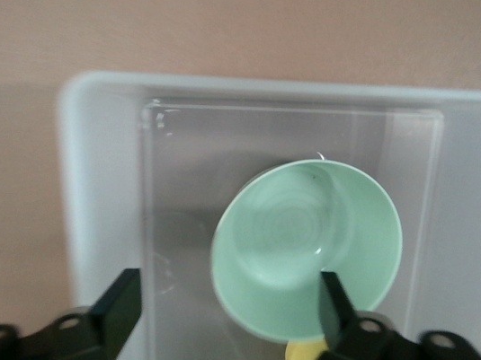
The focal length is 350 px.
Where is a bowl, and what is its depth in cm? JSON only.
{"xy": [308, 244], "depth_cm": 27.0}
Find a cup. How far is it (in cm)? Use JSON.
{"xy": [303, 358], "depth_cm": 24.9}
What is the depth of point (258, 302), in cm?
24.5
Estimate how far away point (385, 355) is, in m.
0.098
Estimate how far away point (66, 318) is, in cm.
11.0
